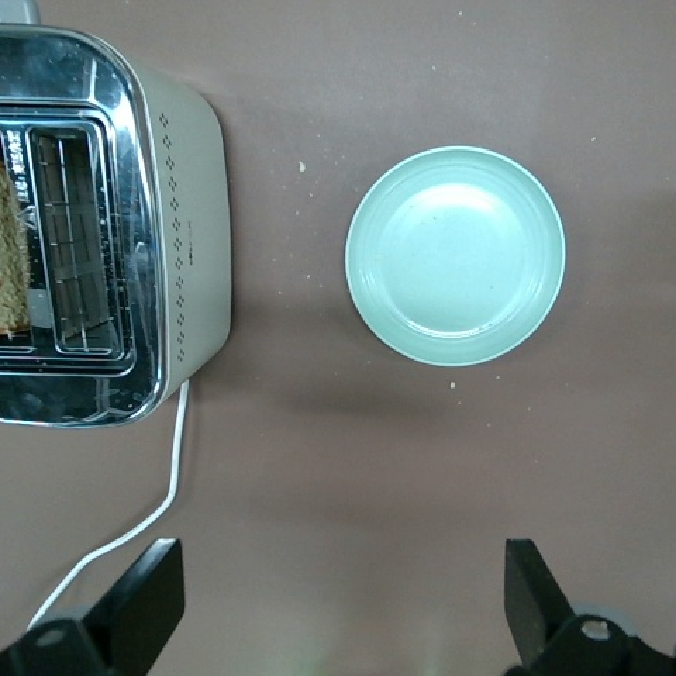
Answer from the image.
(1) In a left-to-right mirrored copy of this picture, which half holds the plate at (455, 247): right or left?
Solution: left
(2) To push the toaster off the farther of the photo's left and right edges, which side of it do I poke, left or right?
Solution: left
(3) Which side should I shove the plate at (455, 247) from, left or right, so it slides out of the frame across the closer side edge?
Solution: left
